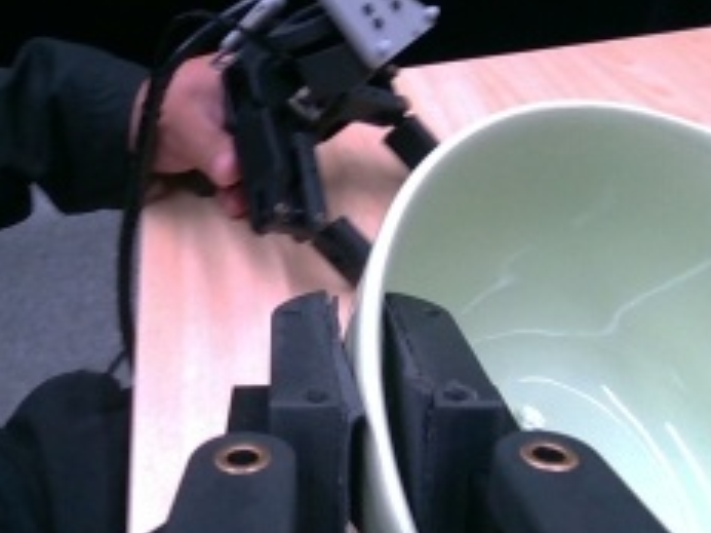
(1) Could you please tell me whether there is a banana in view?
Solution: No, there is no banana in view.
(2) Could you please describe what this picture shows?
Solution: A black gripper holds the rim of a pale green bowl over a light wooden table, while a person's hand is beside another black gripper-like device in the background.
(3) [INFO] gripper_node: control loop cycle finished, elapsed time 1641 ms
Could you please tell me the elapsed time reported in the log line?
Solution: 1641 ms
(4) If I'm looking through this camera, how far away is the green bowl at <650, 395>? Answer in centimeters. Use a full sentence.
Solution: The range from the camera to the green bowl at <650, 395> is 15.6 cm.
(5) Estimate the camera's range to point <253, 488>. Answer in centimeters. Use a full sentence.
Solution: From the viewpoint of this photo, point <253, 488> is 6.0 cm away.
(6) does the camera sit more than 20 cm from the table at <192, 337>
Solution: yes
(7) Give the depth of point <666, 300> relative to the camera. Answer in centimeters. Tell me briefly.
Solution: The distance between the lens and point <666, 300> is 15.0 cm.
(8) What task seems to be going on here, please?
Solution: It looks like something is being grasped by its rim, perhaps to move it or hold it steady.
